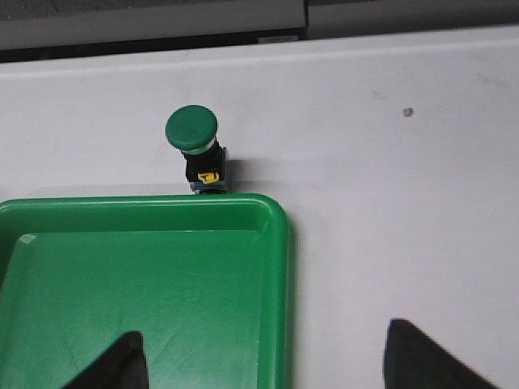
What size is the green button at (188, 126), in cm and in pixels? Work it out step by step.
Physical span ≈ 3.6 cm
Edge pixels: (169, 118), (214, 137)
Apparent span = √((214 − 169)² + (137 − 118)²) = 49 px
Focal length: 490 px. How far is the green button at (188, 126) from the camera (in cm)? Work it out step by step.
Distance = focal length × physical span ÷ apparent span = 490 × 3.6 ÷ 49 = 36.0 cm
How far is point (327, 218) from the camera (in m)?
0.390
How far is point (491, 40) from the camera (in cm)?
44.6
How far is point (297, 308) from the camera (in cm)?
36.1
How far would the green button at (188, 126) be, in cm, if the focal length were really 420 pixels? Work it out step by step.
Distance = focal length × physical span ÷ apparent span = 420 × 3.6 ÷ 49 = 30.9 cm
